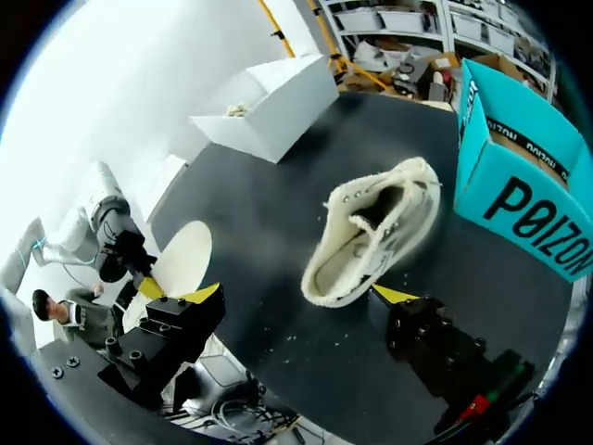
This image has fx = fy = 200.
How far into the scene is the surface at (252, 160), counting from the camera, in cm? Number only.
47.6
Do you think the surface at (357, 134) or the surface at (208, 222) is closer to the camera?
surface at (357, 134)
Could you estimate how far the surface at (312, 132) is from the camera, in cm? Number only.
43.9
